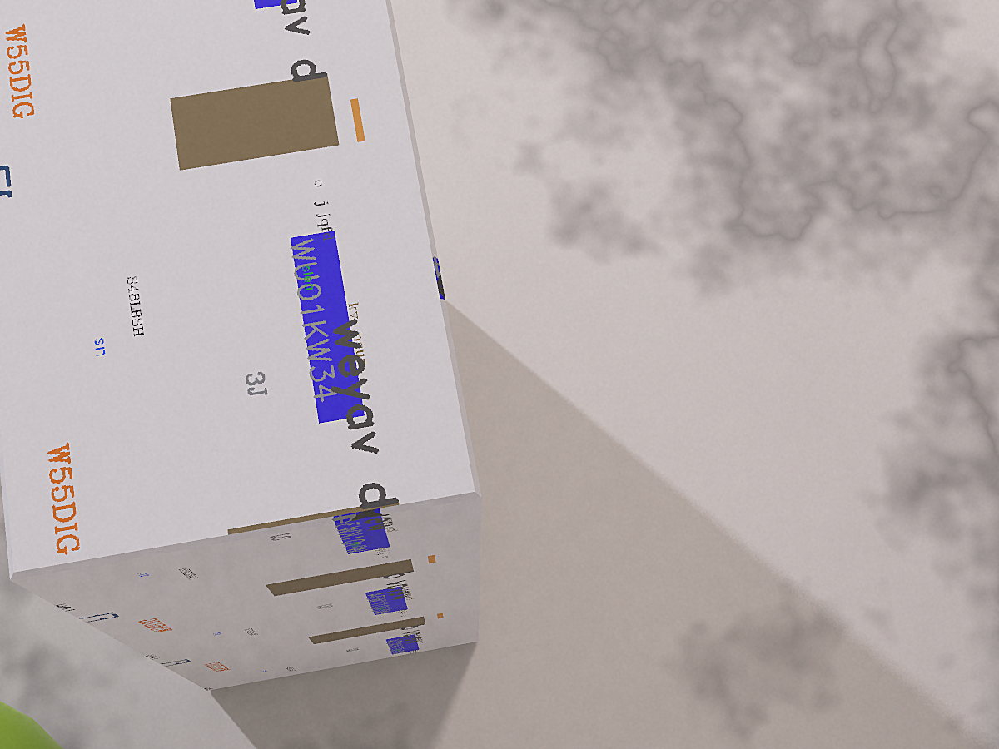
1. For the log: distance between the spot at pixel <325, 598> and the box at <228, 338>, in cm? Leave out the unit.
6.8
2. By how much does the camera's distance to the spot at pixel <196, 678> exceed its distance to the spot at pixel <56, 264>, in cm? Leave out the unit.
11.7
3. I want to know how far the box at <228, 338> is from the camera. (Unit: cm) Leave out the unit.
21.6
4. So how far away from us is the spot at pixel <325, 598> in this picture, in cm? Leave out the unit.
26.7
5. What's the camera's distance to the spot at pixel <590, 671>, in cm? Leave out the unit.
36.3
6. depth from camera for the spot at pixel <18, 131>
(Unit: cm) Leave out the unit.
22.4
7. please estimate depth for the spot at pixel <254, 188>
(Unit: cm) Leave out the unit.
22.2
